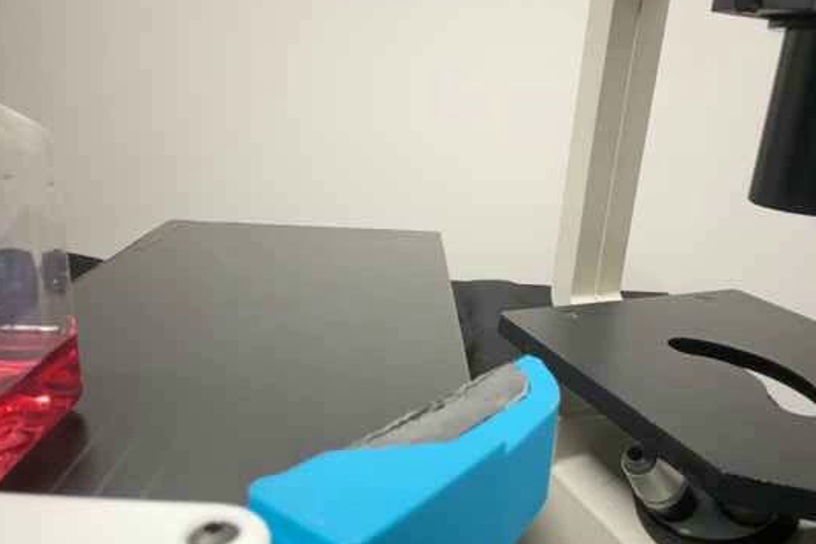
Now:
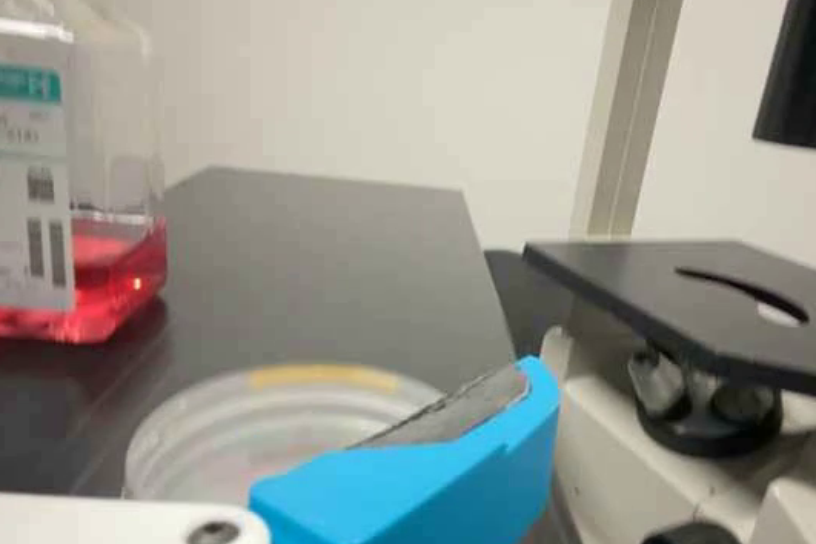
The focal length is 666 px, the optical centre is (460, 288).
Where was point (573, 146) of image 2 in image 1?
[560, 174]
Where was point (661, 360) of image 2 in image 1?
[659, 462]
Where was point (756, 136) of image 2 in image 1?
[753, 198]
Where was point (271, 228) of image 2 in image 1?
[224, 301]
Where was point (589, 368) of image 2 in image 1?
[579, 446]
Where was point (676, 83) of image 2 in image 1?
[663, 106]
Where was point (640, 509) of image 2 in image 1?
out of view
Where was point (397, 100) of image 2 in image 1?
[375, 134]
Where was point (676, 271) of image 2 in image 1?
[671, 343]
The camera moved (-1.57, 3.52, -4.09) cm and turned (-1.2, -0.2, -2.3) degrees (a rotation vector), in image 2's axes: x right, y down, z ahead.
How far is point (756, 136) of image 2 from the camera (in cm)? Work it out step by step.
In image 1: (753, 198)
Lens distortion: small
With the camera's turn undone = (753, 198) rotated by (1.2, 0.2, 2.3) degrees = (760, 196)
Shift in y = 196 − 136 = 60 px
Pixels from centre = 196 − 288 = -92 px
Depth = (focal length × move down − pixels from centre × move ahead) / shift = (666 × 3.52 − (-92) × (-4.09)) / 60 = (2344.32 − 376.28) / 60 = 1968.04 / 60 = 32.8 cm
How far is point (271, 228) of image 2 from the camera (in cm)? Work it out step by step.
In image 1: (224, 301)
Lens distortion: small
With the camera's turn undone = (224, 301) rotated by (1.2, 0.2, 2.3) degrees = (227, 278)
Shift in y = 278 − 228 = 50 px
Pixels from centre = 278 − 288 = -10 px
Depth = (focal length × move down − pixels from centre × move ahead) / shift = (666 × 3.52 − (-10) × (-4.09)) / 50 = (2344.32 − 40.9) / 50 = 2303.42 / 50 = 46.1 cm
